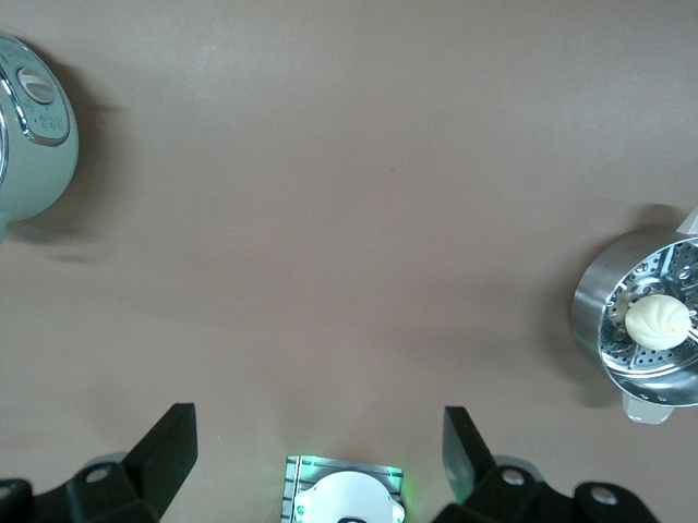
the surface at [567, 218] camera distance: 58.5 cm.
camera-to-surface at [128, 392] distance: 68.1 cm.
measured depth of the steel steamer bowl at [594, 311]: 56.3 cm.
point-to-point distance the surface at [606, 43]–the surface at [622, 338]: 41.1 cm.
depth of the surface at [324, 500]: 65.8 cm.
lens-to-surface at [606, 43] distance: 52.5 cm.
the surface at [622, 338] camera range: 62.6 cm.
